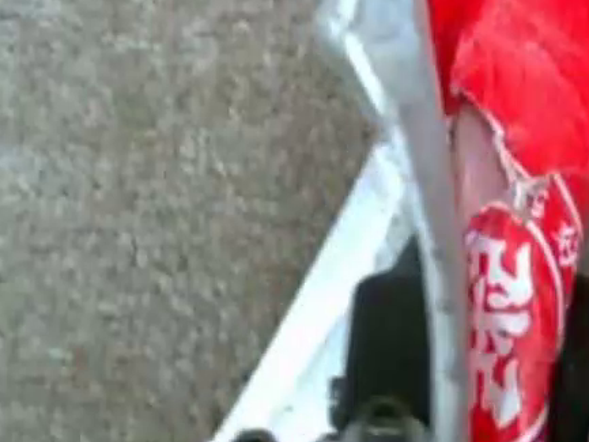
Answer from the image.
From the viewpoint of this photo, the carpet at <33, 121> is 0.154 metres away.
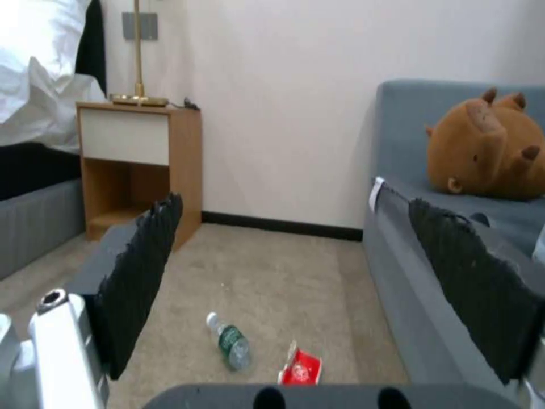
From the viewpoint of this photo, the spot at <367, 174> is 1.328 metres away.
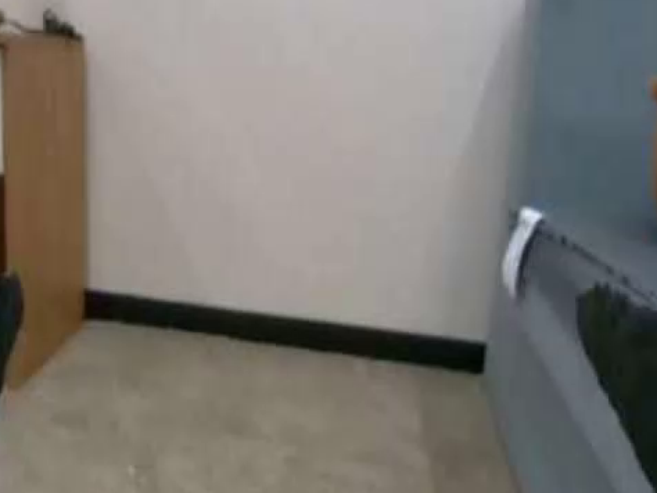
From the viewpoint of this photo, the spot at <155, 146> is 1.357 metres away.
